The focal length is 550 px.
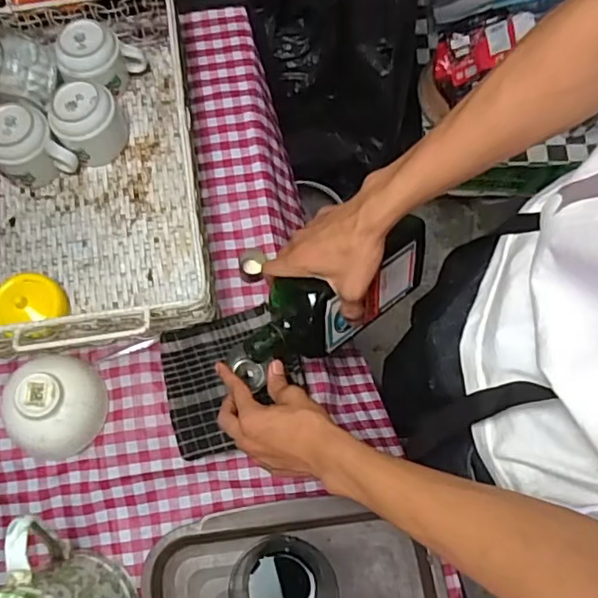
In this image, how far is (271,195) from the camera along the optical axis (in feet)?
2.226

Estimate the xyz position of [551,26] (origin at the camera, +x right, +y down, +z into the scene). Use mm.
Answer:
(163, -176, 399)

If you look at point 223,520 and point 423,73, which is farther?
point 423,73

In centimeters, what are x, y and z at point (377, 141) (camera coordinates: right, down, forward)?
(13.7, -27.9, 104.6)

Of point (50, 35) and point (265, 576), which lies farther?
point (50, 35)

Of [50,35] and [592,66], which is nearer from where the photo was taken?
[592,66]

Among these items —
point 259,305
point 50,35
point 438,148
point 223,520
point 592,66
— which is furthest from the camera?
point 50,35

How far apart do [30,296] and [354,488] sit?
1.298ft

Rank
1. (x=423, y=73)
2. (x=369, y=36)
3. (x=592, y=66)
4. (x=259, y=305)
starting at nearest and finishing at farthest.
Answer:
(x=592, y=66) < (x=259, y=305) < (x=369, y=36) < (x=423, y=73)

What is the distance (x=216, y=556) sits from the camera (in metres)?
0.555

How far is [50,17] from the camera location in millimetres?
674

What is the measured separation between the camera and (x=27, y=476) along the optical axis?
548 millimetres

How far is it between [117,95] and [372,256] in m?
0.416

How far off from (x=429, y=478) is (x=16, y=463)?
16.61 inches

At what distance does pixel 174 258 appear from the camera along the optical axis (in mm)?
636

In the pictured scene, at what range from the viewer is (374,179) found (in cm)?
49.5

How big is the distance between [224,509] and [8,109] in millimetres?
499

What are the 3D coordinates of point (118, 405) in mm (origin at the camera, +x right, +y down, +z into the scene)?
(-196, 115, 575)

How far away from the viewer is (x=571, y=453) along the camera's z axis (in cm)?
38.6

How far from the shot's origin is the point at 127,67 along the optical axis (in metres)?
0.704

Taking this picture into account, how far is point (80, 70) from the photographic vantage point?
0.648 m

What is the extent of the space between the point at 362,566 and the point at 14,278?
484mm

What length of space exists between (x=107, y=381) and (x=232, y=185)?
0.899 feet
